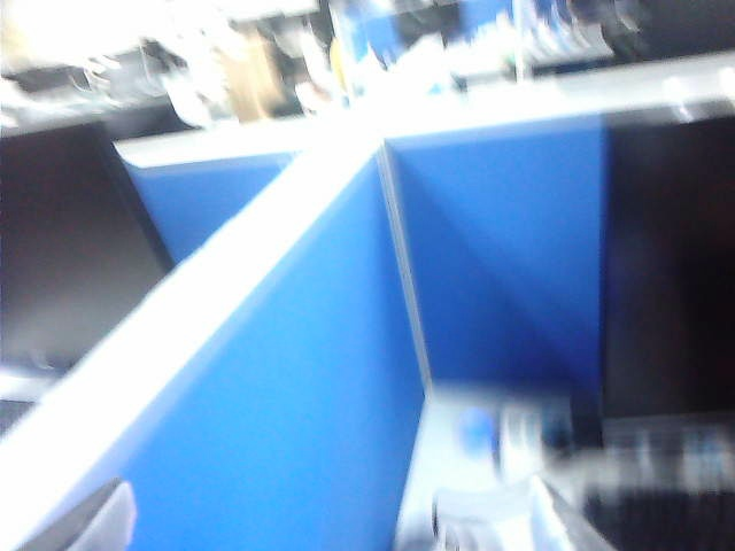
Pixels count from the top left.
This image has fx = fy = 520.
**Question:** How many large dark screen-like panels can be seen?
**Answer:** Two large dark screen-like panels can be seen.

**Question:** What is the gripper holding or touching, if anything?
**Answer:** The gripper doesn't appear to be holding or touching anything.

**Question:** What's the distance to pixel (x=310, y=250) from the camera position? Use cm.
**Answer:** 45.5 cm

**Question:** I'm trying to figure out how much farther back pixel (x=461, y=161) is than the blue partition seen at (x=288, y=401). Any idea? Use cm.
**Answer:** 22.0 cm

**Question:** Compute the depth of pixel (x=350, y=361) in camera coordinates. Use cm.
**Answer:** 53.7 cm

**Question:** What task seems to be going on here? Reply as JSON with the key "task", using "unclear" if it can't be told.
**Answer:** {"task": "unclear"}

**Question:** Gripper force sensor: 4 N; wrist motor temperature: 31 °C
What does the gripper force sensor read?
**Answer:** The gripper force sensor reads 4 N.

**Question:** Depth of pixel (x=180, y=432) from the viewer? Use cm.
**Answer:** 29.0 cm

